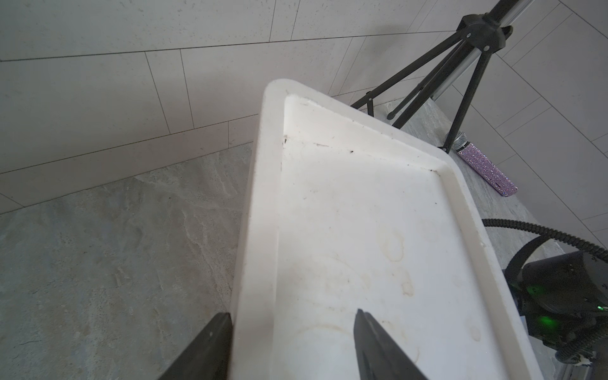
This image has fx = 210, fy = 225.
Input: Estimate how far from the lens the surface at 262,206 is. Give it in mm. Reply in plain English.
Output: In this image, the depth of the surface at 262,206 is roughly 105 mm.
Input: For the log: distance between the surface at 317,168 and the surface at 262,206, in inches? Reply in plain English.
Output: The surface at 262,206 lies at a distance from the surface at 317,168 of about 2.6 in.
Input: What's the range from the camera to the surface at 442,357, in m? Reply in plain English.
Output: From where the picture was taken, the surface at 442,357 is about 0.130 m away.
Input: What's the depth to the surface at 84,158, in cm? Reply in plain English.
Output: The distance between the lens and the surface at 84,158 is 29.1 cm.
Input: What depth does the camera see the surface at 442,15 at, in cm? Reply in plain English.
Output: The camera is separated from the surface at 442,15 by 46.6 cm.
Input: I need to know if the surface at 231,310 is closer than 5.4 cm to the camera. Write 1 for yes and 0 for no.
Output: 0
